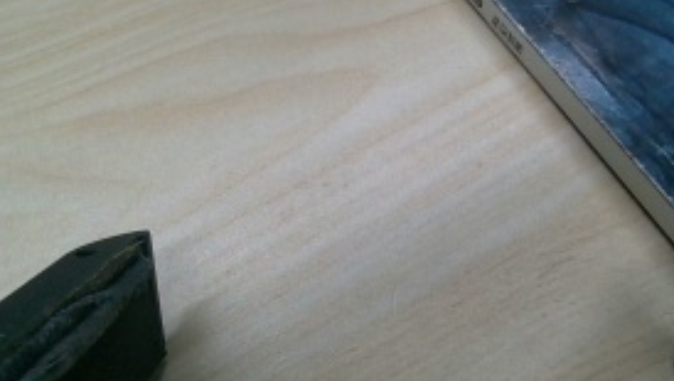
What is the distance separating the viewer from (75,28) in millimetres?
142

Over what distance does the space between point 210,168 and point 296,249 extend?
0.028 metres

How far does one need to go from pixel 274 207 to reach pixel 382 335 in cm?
3.5

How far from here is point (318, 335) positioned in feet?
0.318

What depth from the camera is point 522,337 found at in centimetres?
9.3

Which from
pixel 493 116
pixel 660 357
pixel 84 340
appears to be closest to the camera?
pixel 84 340

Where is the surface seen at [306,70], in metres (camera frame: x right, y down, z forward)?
(-0.007, -0.028, 0.128)

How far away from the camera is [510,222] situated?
0.104m

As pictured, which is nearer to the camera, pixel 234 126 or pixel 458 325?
pixel 458 325

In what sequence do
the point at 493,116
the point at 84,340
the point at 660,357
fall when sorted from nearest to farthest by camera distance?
the point at 84,340, the point at 660,357, the point at 493,116

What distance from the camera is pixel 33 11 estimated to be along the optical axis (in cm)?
14.7

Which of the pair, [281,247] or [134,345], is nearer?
[134,345]

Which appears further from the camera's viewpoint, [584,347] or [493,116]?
[493,116]

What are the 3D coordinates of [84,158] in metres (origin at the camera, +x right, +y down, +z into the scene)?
(-0.055, -0.007, 0.122)

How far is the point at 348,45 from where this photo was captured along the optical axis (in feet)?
0.430

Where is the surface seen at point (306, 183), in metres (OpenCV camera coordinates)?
(-0.006, -0.001, 0.113)

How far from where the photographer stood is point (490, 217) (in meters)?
0.105

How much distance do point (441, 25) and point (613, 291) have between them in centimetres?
7.4

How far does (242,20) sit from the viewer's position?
0.138 m

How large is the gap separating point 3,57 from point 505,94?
0.401 feet

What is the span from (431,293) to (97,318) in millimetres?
57

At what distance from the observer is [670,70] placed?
112 millimetres

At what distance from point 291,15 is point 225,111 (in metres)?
0.032
